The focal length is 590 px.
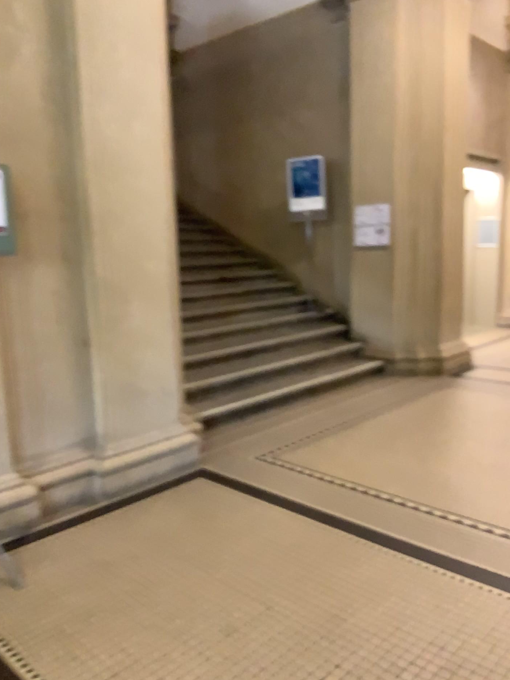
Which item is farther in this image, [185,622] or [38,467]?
[38,467]

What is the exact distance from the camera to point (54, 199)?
10.5 feet

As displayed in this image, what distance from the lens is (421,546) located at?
2762 millimetres

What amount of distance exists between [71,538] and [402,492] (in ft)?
5.97

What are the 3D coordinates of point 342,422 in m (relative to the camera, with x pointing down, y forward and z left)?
(0.66, 4.71, -0.70)

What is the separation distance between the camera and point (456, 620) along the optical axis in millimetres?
2213

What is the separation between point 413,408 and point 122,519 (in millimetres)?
2794

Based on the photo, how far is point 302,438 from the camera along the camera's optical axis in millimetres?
4368

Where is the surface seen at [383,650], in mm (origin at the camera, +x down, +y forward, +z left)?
(1090, 2060, -451)

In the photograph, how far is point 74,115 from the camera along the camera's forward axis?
322 cm

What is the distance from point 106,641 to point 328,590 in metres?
0.90

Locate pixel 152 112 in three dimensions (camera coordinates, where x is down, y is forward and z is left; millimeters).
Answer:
(-1376, 3544, 620)

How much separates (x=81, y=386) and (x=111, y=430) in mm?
317

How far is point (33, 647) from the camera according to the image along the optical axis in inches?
84.0

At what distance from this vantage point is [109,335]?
342 cm

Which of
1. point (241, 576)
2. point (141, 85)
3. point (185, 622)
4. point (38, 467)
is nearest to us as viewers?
point (185, 622)

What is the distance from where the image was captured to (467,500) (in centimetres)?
323

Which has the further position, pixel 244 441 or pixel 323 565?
pixel 244 441

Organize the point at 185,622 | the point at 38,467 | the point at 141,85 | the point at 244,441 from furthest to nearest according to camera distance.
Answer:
the point at 244,441, the point at 141,85, the point at 38,467, the point at 185,622

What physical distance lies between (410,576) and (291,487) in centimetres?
108

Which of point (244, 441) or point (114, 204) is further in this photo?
point (244, 441)

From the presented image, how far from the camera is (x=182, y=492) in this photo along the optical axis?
347 cm

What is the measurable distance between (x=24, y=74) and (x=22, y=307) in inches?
47.1
